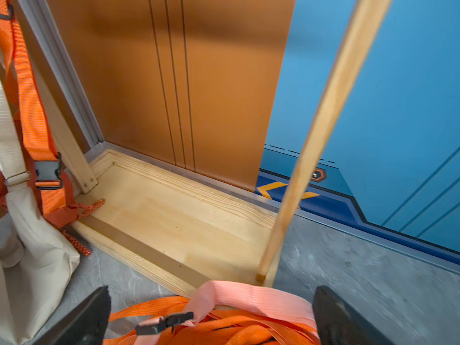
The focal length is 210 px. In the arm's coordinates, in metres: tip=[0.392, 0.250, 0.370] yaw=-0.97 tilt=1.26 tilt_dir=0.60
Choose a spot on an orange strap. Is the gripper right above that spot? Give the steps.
Orange strap: at (37, 140)
Where the gripper would land: below the image
Gap right in the image ≈ -0.293 m
Gap up in the image ≈ 0.253 m
Image right, in the arm's axes = (cos(yaw), sin(yaw)) = (cos(-0.97), sin(-0.97)) = (0.565, -0.825)
Image up, in the arm's axes = (-sin(yaw), cos(yaw)) = (0.825, 0.565)
Move = gap right × image right + gap up × image up = -0.293 × (0.565, -0.825) + 0.253 × (0.825, 0.565) = (0.043, 0.385) m
Goal = tip + move = (0.392, 0.250) + (0.043, 0.385) = (0.435, 0.635) m
Distance to move = √(0.043² + 0.385²) = 0.387 m
Lined up (within 0.02 m)? 0.387 ≥ 0.02, so no
